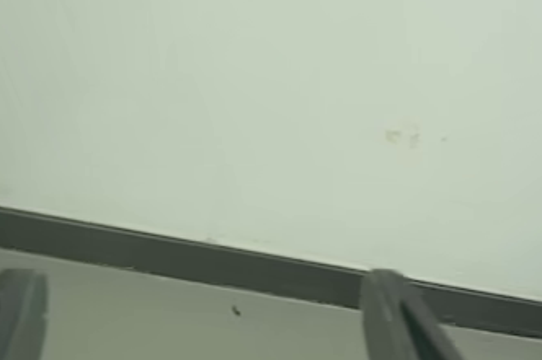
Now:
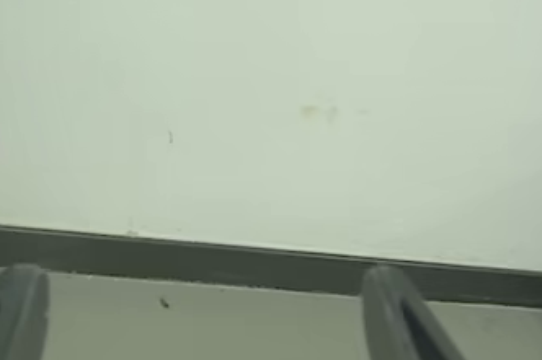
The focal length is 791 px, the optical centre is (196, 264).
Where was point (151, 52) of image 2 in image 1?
[250, 69]
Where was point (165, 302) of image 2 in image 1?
[238, 310]
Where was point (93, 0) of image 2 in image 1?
[201, 16]
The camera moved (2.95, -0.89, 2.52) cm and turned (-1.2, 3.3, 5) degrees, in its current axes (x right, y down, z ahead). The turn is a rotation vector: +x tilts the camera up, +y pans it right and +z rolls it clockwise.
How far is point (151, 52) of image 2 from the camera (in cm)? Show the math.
Same point in image 1: (250, 69)
Lens distortion: small
With the camera's turn undone = (250, 69) rotated by (1.2, -3.3, -5) degrees = (187, 50)
Shift in x = 187 − 151 = 36 px
Pixels from centre = 187 − 196 = -9 px
Depth = (focal length × move right − pixels from centre × move ahead) / shift = (791 × 2.95 − (-9) × 2.52) / 36 = (2333.45 − (-22.68)) / 36 = 2356.13 / 36 = 65.4 cm
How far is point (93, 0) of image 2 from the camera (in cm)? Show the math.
Same point in image 1: (201, 16)
Lens distortion: small
With the camera's turn undone = (201, 16) rotated by (1.2, -3.3, -5) degrees = (133, 0)
Shift in x = 133 − 93 = 40 px
Pixels from centre = 133 − 196 = -63 px
Depth = (focal length × move right − pixels from centre × move ahead) / shift = (791 × 2.95 − (-63) × 2.52) / 40 = (2333.45 − (-158.76)) / 40 = 2492.21 / 40 = 62.3 cm
